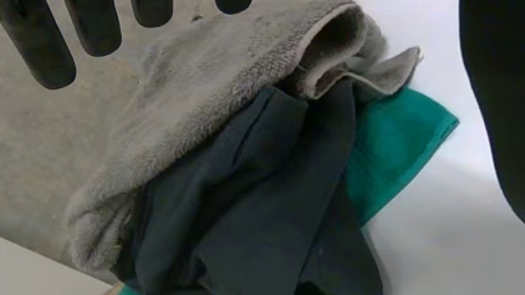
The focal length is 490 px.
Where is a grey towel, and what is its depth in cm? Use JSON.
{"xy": [209, 67], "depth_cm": 38.4}
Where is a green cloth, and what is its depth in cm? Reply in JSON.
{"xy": [402, 127], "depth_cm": 33.5}
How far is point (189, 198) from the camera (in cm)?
33.2
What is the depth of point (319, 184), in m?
0.307
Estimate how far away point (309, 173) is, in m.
0.314
